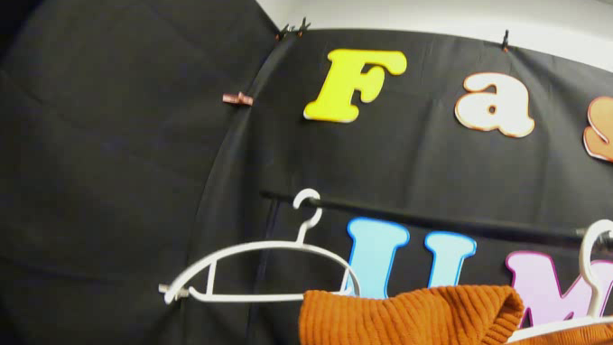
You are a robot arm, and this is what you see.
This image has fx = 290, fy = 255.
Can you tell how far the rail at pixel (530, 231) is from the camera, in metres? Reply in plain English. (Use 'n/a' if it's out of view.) The camera sees the rail at pixel (530, 231) at a depth of 0.180 m.
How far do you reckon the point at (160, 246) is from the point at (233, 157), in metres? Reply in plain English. The point at (160, 246) and the point at (233, 157) are 0.408 m apart.
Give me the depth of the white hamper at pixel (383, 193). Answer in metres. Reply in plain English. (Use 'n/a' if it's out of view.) n/a
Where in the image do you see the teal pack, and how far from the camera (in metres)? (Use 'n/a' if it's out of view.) n/a
